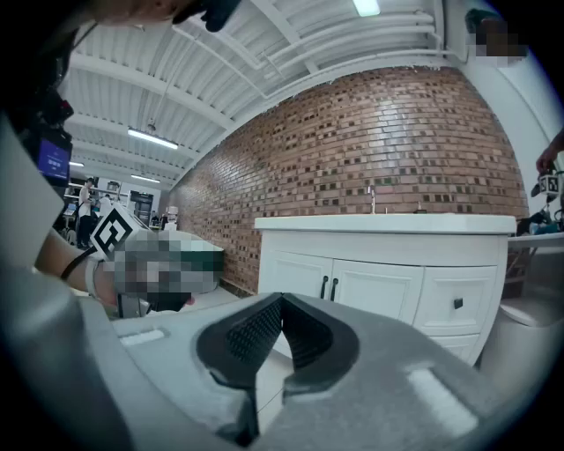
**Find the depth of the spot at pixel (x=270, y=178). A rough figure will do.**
4 ft or so.

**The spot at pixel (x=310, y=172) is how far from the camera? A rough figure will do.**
About 3 ft.

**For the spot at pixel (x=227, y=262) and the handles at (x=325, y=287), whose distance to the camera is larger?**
Looks like the spot at pixel (x=227, y=262).

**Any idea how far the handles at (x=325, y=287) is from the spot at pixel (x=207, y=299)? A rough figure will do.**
About 5 ft, straight-line.

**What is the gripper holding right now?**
The gripper isn't holding anything; there is nothing between its black fingertips.

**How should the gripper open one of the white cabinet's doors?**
Grip the door's dark handle firmly and pull it gently outward, letting the door swing on its hinges.

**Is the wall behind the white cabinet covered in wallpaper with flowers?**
No, it's brick.

